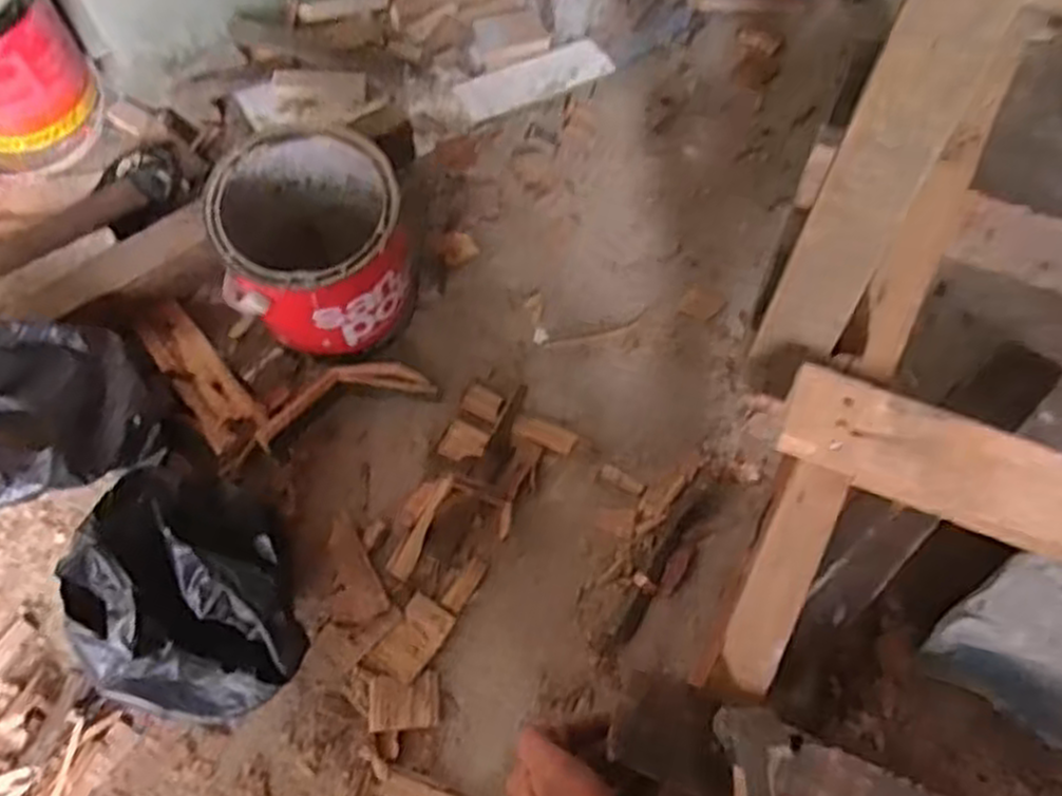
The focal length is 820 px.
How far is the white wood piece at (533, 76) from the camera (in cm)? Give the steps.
Opposite edges: (460, 109), (609, 56)
True span ~ 17.9 cm
Span in pixels = sqrt((609 - 460)**2 + (109 - 56)**2) = 158 px
Depth = focal length * true span / span in pixels = 820 * 17.9 / 158 = 92.9 cm
